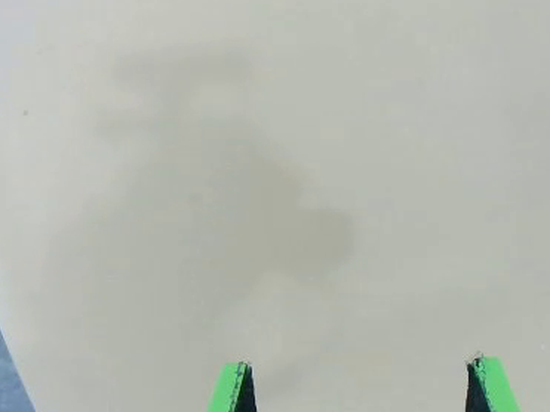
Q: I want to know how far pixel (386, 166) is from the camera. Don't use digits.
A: thirty-two centimetres
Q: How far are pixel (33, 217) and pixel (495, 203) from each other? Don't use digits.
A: thirty centimetres
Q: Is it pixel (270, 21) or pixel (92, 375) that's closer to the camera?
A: pixel (270, 21)
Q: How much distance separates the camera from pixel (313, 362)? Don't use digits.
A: thirty-five centimetres
